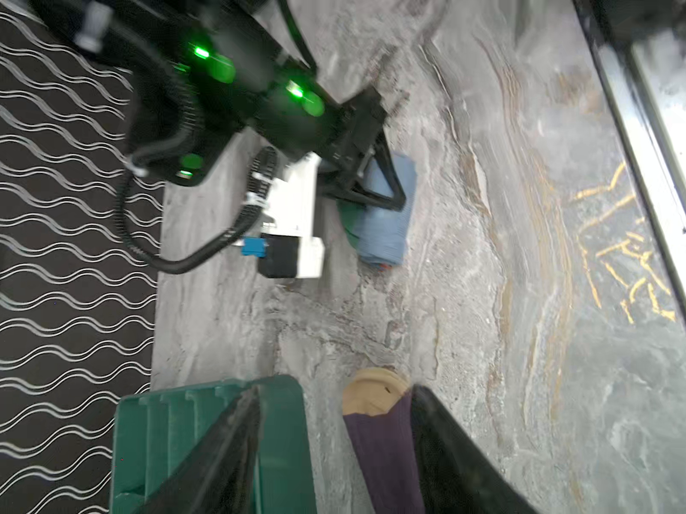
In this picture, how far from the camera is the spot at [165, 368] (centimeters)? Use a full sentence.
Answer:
From where the picture was taken, the spot at [165, 368] is about 52.8 centimetres away.
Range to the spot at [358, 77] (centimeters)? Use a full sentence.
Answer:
The distance between the lens and the spot at [358, 77] is 35.7 centimetres.
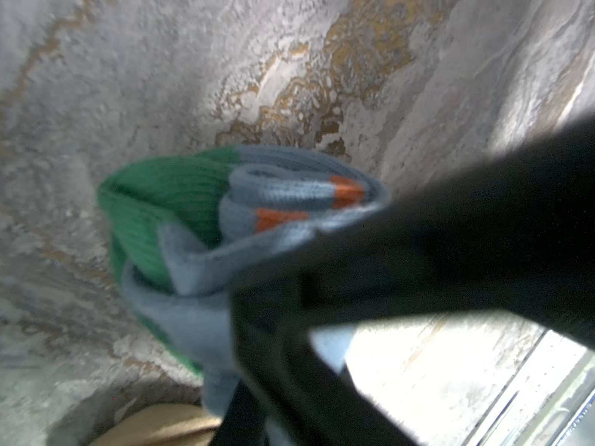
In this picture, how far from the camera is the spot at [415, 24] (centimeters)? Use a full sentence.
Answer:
From where the picture was taken, the spot at [415, 24] is about 8.0 centimetres away.
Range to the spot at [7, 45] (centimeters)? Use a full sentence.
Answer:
The distance between the lens and the spot at [7, 45] is 6.0 centimetres.
